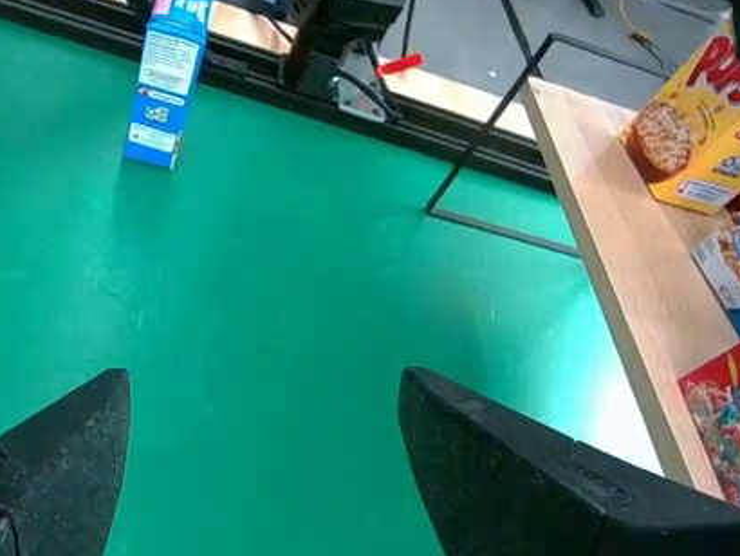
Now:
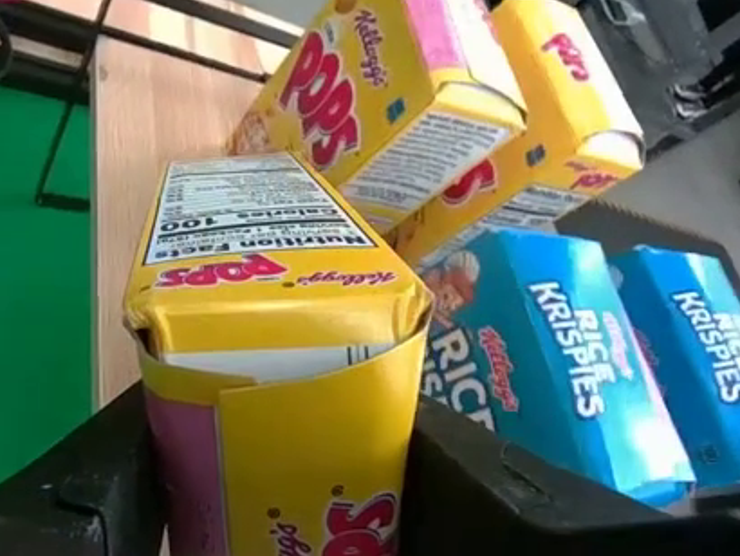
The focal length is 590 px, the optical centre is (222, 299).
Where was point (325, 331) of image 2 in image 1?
out of view
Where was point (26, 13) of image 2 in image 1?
[418, 107]
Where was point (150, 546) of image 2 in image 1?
on the gripper
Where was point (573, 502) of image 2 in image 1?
on the gripper
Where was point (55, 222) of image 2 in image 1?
[440, 229]
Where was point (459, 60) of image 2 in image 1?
out of view
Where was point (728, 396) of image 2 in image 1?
out of view
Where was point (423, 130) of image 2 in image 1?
out of view
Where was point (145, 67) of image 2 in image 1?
[559, 94]
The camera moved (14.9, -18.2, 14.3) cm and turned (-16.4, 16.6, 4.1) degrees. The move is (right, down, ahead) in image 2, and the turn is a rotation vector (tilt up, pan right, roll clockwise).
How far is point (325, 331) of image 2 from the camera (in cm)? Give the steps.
Match in image 1: out of view, so can't triangulate
Depth by eye ≈ 7.1 cm
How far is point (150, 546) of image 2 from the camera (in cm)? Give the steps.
Match in image 1: it moves with the camera, so can't triangulate
Depth by eye ≈ 8.2 cm
